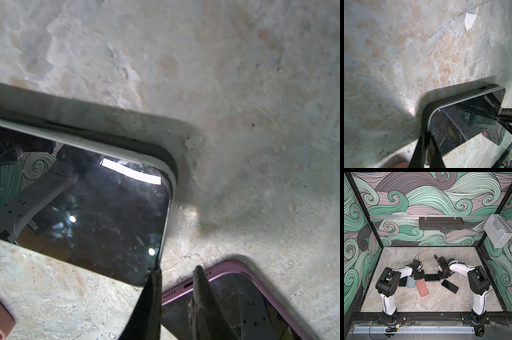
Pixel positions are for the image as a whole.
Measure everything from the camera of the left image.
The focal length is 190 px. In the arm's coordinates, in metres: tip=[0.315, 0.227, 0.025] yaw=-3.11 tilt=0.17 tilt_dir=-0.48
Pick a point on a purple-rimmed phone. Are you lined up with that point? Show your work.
Purple-rimmed phone: pixel (235, 296)
Where the gripper would land: (178, 245)
Gap right in the picture ≈ 0.034 m
Gap up in the picture ≈ -0.025 m
Picture right, in the arm's axes = (cos(yaw), sin(yaw)) = (cos(-3.11), sin(-3.11)) = (-1.000, -0.032)
Picture up, in the arm's axes = (-sin(yaw), cos(yaw)) = (0.032, -1.000)
Move = gap right × picture right + gap up × picture up = 0.034 × (-1.000, -0.032) + (-0.025) × (0.032, -1.000) = (-0.035, 0.024) m
Target = tip + move = (0.315, 0.227) + (-0.035, 0.024) = (0.280, 0.251) m
Distance to move = √((-0.035)² + 0.024²) = 0.042 m
Lined up (within 0.02 m)? 0.042 ≥ 0.02, so no
